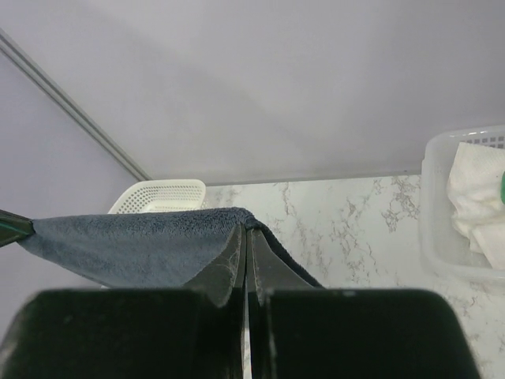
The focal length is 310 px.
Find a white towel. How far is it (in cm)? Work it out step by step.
Location: (474, 185)
Edges: (476, 144), (476, 251)
Apparent size = 251 - 144 = 107 px
Real size ≈ 17.7 cm
Depth = focal length · real size / apparent size = 310 · 17.7 / 107 = 51.3 cm
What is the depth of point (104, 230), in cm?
23.4
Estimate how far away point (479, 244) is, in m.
0.448
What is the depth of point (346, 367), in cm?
2.9
